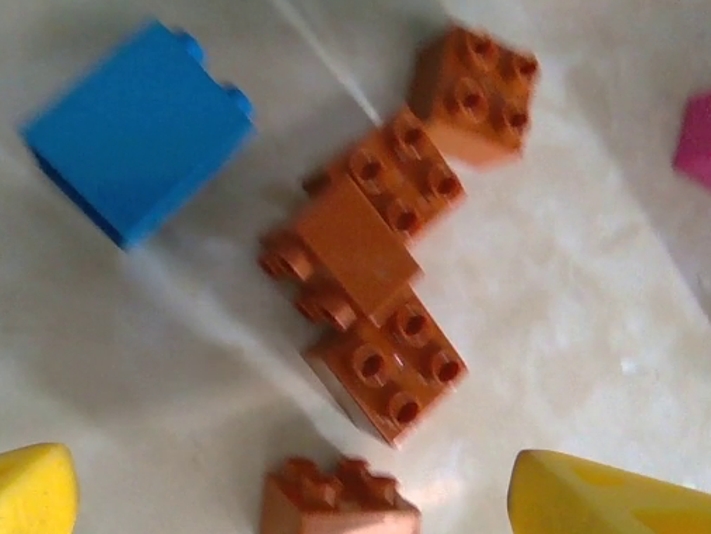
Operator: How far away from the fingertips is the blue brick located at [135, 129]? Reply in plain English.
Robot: Looks like 7.6 centimetres.
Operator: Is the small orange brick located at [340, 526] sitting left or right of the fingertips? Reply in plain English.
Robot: Right, no doubt.
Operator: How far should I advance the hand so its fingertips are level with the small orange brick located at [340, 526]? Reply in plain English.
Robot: I'd say 2.0 centimetres.
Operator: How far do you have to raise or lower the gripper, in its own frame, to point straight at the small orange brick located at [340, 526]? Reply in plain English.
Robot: Should be 3.7 centimetres down.
